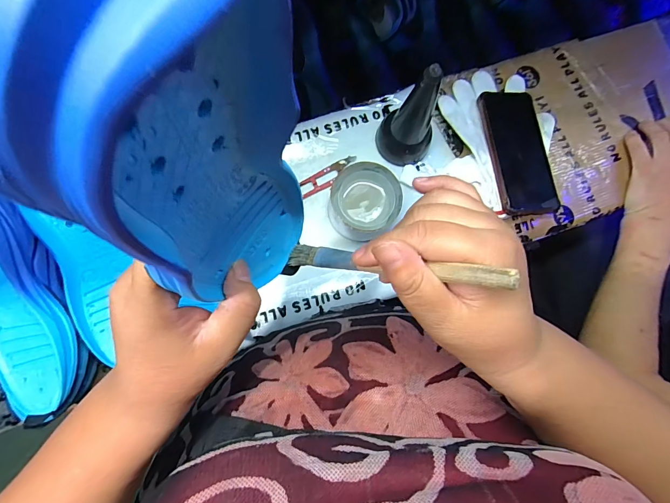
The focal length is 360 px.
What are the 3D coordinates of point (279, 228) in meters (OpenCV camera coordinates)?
(-0.038, -0.016, 0.248)

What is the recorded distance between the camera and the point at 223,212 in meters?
0.18

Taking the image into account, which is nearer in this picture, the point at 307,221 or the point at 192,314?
the point at 192,314

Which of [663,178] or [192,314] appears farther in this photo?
[663,178]

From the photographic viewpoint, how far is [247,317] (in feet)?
0.69

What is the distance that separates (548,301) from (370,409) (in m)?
0.45

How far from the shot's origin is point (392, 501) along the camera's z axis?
0.542 ft

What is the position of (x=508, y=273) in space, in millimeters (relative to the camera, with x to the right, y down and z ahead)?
(81, 10, 167)

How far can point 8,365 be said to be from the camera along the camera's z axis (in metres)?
0.36

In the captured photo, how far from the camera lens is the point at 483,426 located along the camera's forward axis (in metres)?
0.25

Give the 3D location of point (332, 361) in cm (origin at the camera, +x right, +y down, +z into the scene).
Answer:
(-0.2, 8.7, 28.4)

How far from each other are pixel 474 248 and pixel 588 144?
1.466 feet

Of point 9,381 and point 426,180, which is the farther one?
point 9,381

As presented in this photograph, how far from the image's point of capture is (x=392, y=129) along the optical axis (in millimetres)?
433

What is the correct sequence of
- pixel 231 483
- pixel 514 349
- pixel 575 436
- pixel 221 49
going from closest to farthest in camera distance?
1. pixel 221 49
2. pixel 231 483
3. pixel 514 349
4. pixel 575 436

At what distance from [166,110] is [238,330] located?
0.14 meters

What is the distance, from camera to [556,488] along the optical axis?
179 millimetres

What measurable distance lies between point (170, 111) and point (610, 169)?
598 millimetres

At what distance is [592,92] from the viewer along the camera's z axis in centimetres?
51.5

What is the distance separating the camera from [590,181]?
0.50 metres

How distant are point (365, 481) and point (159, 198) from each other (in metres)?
0.16

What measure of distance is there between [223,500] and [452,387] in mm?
174

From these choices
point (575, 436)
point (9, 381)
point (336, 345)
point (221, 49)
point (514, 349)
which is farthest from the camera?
point (9, 381)
